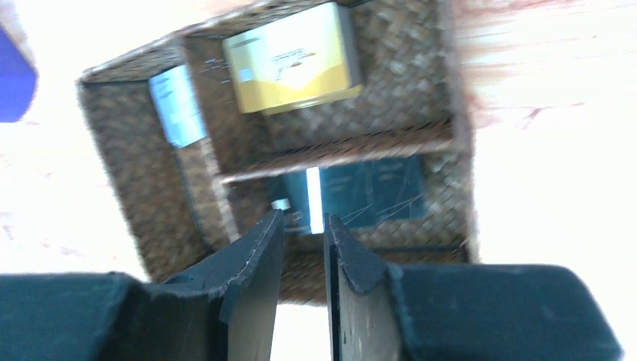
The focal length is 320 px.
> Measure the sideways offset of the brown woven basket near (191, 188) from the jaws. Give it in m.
For the fingers to line up with the brown woven basket near (191, 188), the hand should shift 0.121 metres to the left.
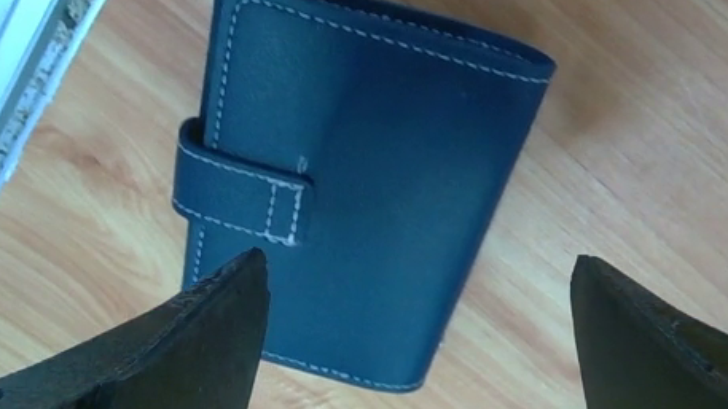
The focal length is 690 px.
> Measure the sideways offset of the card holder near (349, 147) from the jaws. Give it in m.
For the fingers to line up with the card holder near (349, 147), the hand should shift 0.016 metres to the left.
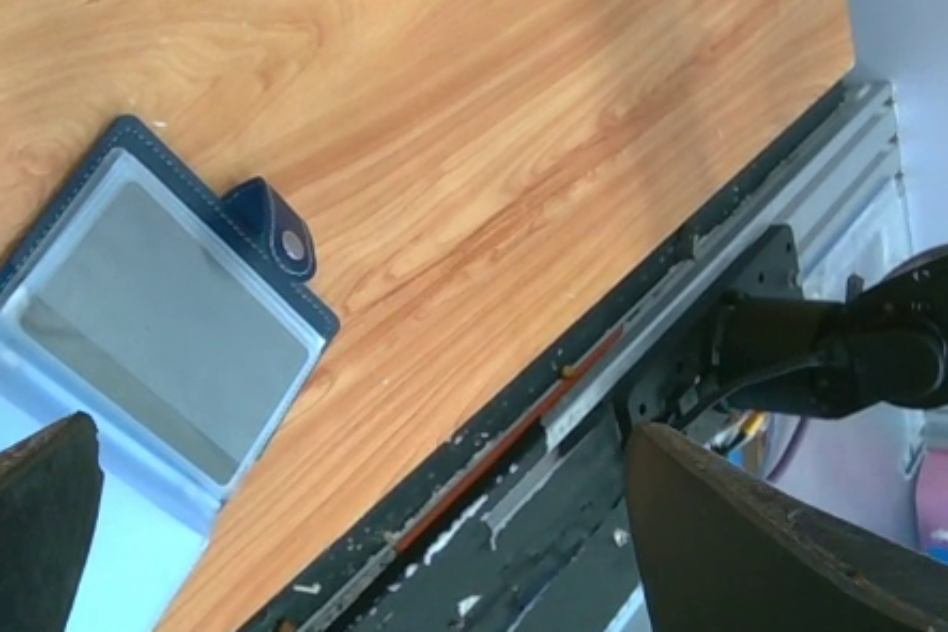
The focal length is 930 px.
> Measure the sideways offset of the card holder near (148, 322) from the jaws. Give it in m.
For the fingers to line up with the card holder near (148, 322), the hand should shift 0.064 metres to the left.
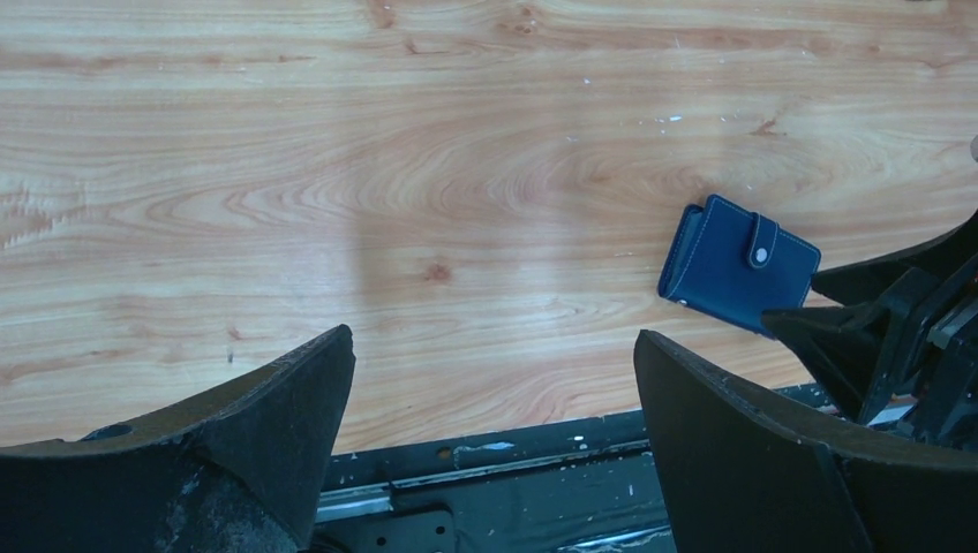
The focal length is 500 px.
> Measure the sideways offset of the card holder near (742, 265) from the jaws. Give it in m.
For the fingers to line up with the card holder near (742, 265), the hand should shift 0.175 metres to the right.
